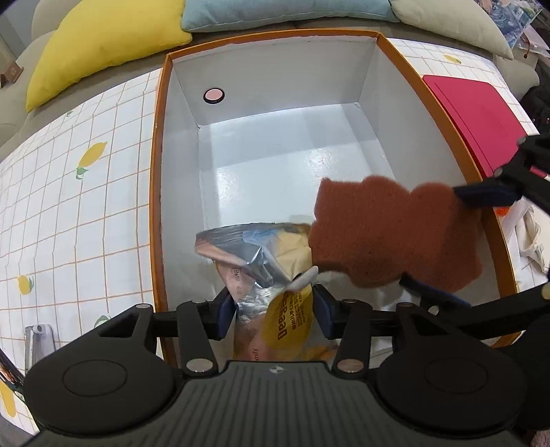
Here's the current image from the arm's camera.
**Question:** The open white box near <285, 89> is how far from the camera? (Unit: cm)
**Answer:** approximately 26.0 centimetres

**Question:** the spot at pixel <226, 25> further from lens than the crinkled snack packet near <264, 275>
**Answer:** yep

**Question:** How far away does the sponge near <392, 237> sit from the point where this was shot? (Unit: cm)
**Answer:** approximately 14.2 centimetres

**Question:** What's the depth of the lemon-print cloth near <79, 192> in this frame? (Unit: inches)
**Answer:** approximately 10.7 inches

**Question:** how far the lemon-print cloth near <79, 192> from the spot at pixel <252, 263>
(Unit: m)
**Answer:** approximately 0.300 metres

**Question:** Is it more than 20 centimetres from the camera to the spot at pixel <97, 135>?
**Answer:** yep

